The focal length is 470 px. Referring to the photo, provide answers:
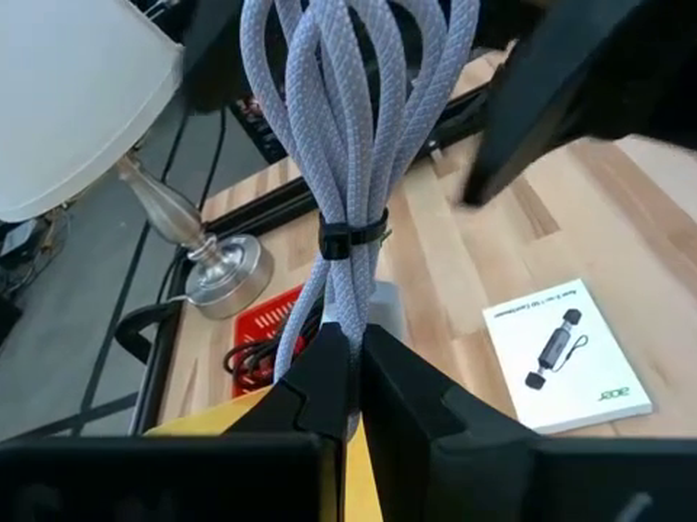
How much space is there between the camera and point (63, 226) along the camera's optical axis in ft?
13.045

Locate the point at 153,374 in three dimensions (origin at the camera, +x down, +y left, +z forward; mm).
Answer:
(146, 250, 582)

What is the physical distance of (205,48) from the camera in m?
0.089

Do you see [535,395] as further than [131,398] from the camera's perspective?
No

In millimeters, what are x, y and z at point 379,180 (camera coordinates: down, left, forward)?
(-15, -6, 91)

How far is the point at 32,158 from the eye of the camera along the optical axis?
1.255 feet

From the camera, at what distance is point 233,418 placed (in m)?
0.429

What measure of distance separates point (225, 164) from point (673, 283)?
2.737 metres

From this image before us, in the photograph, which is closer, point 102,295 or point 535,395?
point 535,395

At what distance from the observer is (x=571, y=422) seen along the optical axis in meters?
0.337

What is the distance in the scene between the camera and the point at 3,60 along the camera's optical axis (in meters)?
0.357

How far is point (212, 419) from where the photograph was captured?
0.430 metres

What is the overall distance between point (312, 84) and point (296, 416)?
0.178 feet

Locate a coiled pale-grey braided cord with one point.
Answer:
(340,132)

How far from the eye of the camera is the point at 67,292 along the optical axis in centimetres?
303.0

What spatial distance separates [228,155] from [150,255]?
794mm

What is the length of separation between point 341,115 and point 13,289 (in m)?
4.200

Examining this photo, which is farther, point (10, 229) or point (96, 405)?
point (10, 229)
